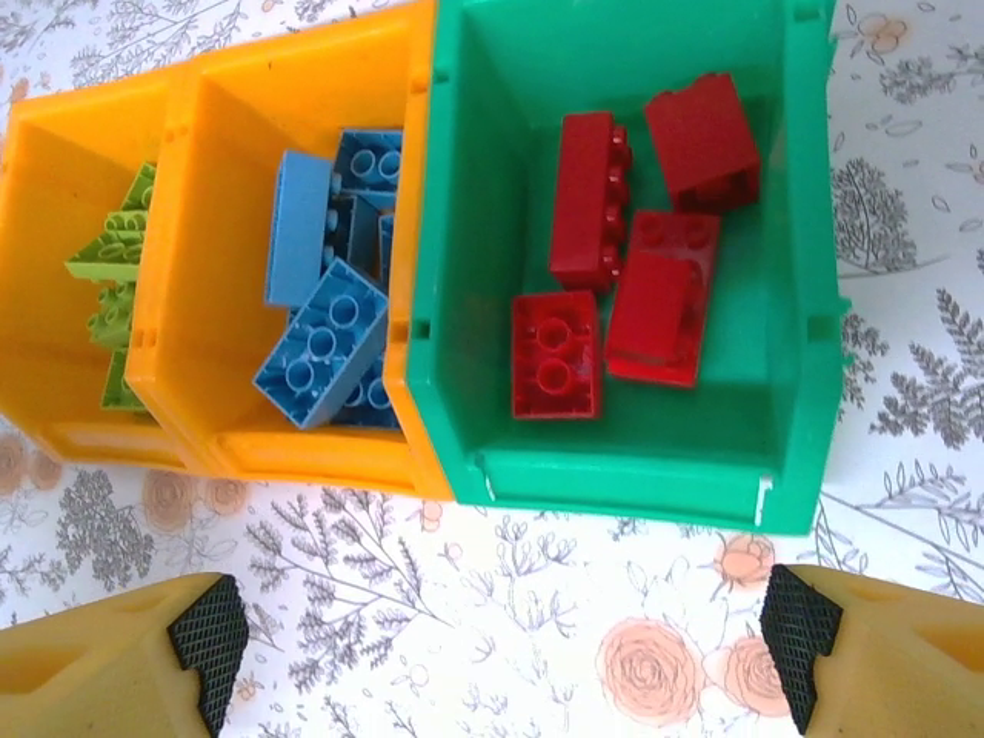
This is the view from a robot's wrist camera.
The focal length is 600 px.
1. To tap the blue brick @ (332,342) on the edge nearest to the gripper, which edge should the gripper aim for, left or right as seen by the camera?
right
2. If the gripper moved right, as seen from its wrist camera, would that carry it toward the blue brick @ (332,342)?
no
